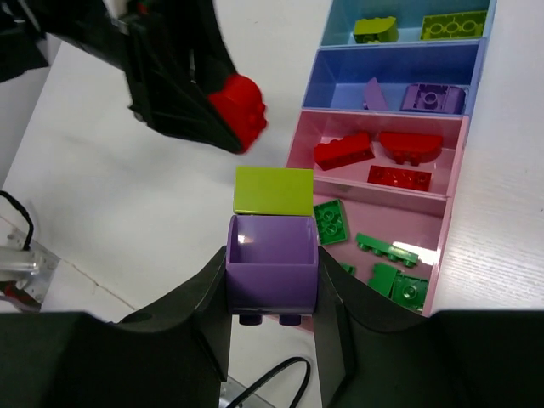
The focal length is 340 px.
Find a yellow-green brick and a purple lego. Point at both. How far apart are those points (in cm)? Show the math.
Yellow-green brick: pixel (265, 190), depth ≈ 13.3 cm
Purple lego: pixel (273, 261), depth ≈ 12.6 cm
Difference across the image ≈ 2.7 cm
Depth difference = 13.3 − 12.6 = 0.7 cm
Total distance = √(difference across the image² + depth difference²) = √(2.7² + 0.7²) = 2.8 cm
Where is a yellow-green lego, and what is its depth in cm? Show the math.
Location: (371, 30)
Edges: (353, 31), (397, 29)
Span in the image = √((397 − 353)² + (31 − 29)²) = 44 px
Actual span ≈ 5.0 cm
Depth = focal length × actual span ÷ span in the image = 340 × 5.0 ÷ 44 = 38.6 cm
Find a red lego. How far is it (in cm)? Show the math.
Location: (352, 149)
Edges: (314, 159), (370, 144)
Span in the image = √((370 − 314)² + (159 − 144)²) = 58 px
Actual span ≈ 6.4 cm
Depth = focal length × actual span ÷ span in the image = 340 × 6.4 ÷ 58 = 37.5 cm
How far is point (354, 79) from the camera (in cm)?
41.5
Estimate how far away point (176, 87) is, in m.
0.25
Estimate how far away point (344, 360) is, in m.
0.08
